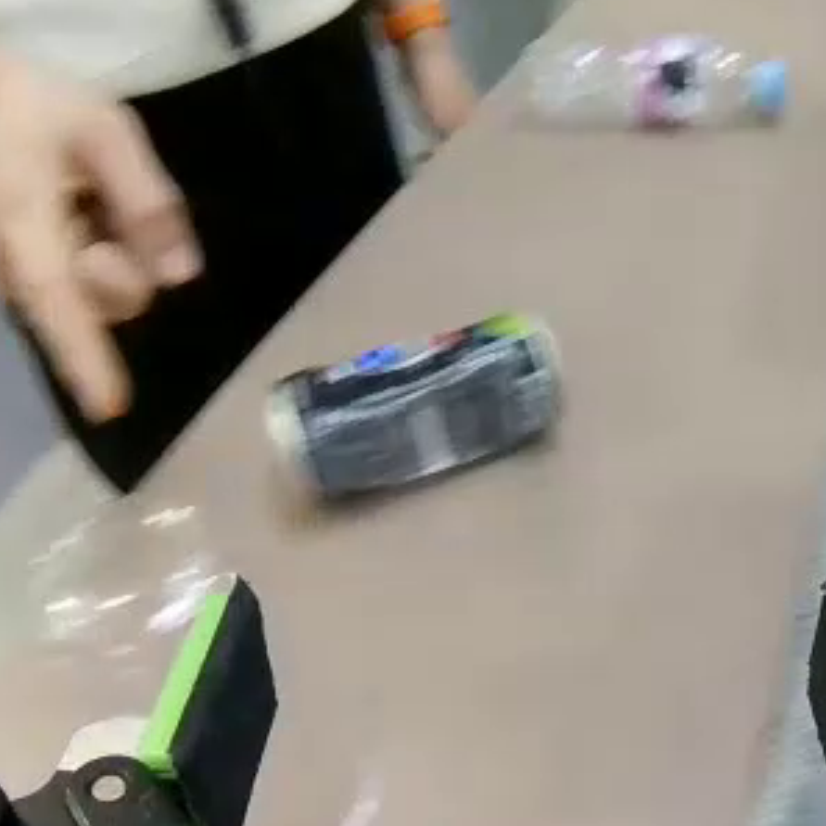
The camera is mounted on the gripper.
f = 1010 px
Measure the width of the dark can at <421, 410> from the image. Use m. Approximately 0.055 m
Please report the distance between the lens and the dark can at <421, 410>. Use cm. Approximately 39.2 cm
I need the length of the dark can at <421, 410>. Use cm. Approximately 11.5 cm
